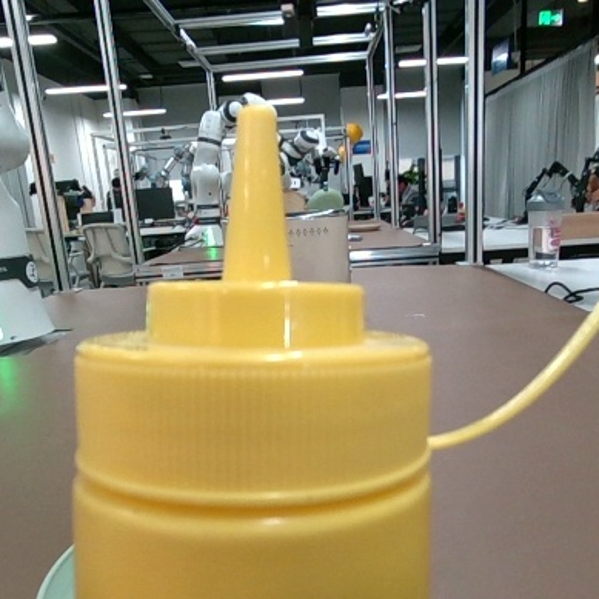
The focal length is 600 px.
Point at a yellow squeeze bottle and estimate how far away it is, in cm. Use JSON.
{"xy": [253, 484], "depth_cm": 8.5}
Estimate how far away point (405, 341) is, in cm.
10.1
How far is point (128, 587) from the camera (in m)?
0.09
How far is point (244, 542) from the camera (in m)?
0.08
